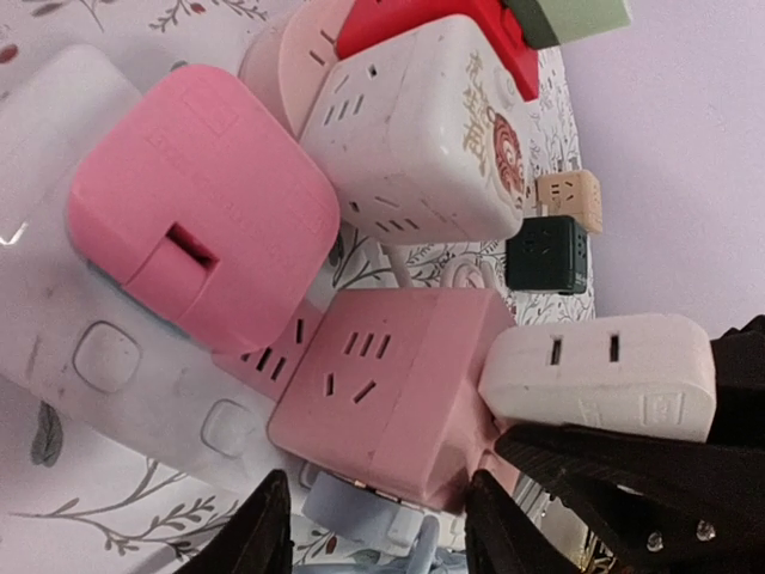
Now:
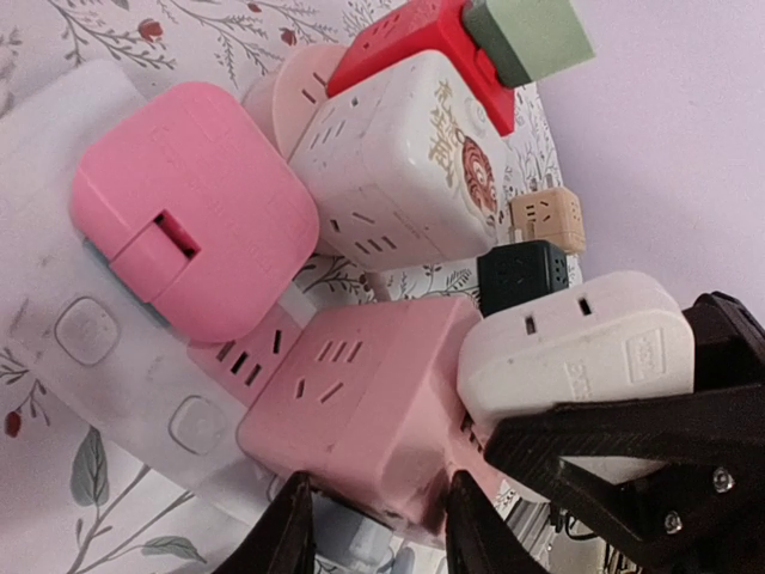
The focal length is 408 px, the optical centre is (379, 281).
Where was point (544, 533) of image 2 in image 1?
[539, 499]
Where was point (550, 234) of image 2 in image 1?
[572, 213]
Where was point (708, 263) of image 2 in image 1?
[713, 259]
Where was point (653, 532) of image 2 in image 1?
on the gripper
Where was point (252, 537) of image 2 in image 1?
on the gripper
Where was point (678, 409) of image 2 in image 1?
on the gripper
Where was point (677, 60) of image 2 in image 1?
[702, 62]
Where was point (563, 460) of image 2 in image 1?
moved
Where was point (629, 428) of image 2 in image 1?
on the gripper
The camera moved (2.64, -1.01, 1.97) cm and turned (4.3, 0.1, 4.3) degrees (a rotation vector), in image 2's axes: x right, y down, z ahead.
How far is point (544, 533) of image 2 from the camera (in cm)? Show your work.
In image 1: (539, 499)
Lens distortion: too large to triangulate
Depth by eye ~ 37.4 cm
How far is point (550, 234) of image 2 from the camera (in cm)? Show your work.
In image 1: (572, 213)
Lens distortion: too large to triangulate
Depth by eye ~ 33.2 cm
